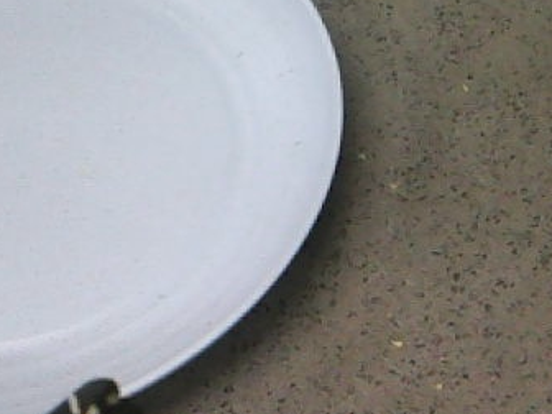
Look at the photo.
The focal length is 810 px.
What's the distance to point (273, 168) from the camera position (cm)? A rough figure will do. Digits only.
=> 28
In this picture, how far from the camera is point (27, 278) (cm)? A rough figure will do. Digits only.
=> 27
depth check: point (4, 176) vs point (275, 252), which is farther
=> point (4, 176)
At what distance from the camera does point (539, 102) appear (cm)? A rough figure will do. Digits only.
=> 31
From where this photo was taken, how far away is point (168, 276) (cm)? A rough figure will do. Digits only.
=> 27
